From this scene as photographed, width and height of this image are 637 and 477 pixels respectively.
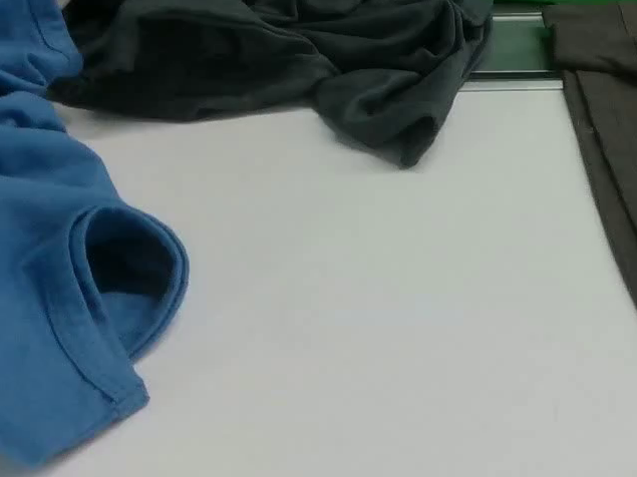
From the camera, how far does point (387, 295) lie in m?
0.390

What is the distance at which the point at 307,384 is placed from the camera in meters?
0.348

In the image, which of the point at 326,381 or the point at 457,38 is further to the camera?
the point at 457,38

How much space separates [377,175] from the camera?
472mm

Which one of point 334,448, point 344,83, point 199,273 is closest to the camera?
point 334,448

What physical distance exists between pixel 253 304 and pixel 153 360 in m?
0.048

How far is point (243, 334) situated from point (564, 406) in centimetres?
13.1

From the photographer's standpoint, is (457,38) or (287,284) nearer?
(287,284)

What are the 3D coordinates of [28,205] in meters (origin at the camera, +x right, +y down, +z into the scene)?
(-0.112, -0.013, 0.371)

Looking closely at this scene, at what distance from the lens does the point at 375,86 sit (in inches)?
20.23

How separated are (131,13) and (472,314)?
0.251 meters

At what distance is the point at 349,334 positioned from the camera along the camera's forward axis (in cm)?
37.1

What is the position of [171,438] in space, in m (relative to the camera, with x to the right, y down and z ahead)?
(-0.051, 0.070, 0.331)

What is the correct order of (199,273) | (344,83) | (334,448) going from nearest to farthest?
1. (334,448)
2. (199,273)
3. (344,83)

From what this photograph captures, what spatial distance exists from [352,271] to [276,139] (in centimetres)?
13.0

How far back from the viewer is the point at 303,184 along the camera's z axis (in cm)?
46.8

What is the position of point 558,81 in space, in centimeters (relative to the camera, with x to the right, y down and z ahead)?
(14.9, -9.8, 55.1)

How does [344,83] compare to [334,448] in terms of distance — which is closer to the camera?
[334,448]

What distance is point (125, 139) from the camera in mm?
517

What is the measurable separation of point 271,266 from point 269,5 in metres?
0.198

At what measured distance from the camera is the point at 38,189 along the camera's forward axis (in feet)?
1.230

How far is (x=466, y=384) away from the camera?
1.123 ft

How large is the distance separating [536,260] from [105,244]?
0.187 m
